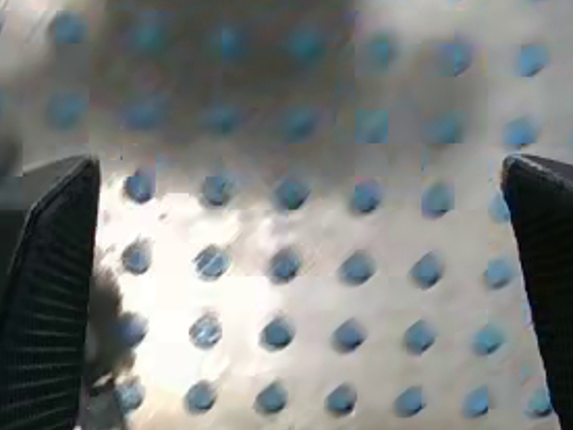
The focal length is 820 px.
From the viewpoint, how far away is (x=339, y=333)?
0.18m

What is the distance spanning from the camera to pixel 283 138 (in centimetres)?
16.4

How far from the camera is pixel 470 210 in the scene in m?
0.18

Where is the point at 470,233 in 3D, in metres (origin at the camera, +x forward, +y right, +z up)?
(0.178, 0.038, -0.004)

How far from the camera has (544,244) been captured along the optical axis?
98 mm

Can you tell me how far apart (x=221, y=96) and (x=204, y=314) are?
47 millimetres

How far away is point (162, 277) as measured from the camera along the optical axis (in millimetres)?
170

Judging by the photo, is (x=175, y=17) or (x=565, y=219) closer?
(x=565, y=219)

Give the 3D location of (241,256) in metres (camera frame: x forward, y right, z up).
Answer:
(0.172, -0.009, -0.008)

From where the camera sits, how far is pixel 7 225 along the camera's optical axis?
7.8cm

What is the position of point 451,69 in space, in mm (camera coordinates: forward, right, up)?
(165, 33, 29)

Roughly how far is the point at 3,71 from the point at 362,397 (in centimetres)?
10.3

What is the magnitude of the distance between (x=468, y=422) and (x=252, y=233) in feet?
0.22

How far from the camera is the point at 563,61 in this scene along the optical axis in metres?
0.17

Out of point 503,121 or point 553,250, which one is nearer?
point 553,250

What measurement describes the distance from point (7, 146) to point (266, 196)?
0.05m

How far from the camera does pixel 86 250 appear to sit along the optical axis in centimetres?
9.9

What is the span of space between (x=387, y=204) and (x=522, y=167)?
0.07 meters

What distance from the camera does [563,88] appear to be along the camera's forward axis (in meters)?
0.17

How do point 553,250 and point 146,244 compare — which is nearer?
point 553,250

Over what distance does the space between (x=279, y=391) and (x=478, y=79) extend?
0.08m
